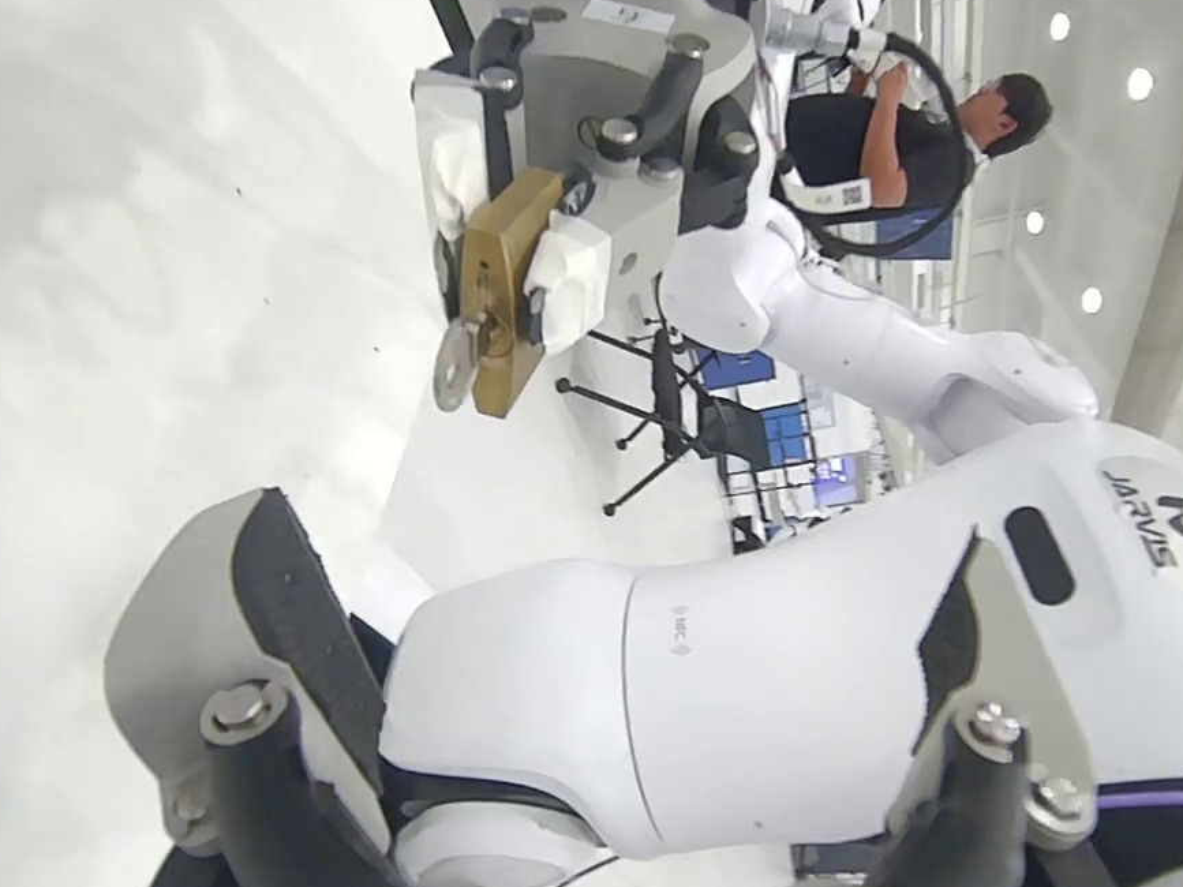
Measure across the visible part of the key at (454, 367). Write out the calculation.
Physical size ≈ 1.8 cm
Endpoints: (444, 411), (467, 320)
Size in the image = sqrt((467 - 444)^2 + (411 - 320)^2) = 94 px
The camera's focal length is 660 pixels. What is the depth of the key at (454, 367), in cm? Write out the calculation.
Depth = focal length * physical size / size in the image = 660 * 1.8 / 94 = 12.6 cm
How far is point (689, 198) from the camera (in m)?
0.159
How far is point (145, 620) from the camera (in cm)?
7.7
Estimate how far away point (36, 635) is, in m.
0.222
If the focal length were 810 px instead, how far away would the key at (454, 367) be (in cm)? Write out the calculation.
Depth = focal length * physical size / size in the image = 810 * 1.8 / 94 = 15.5 cm
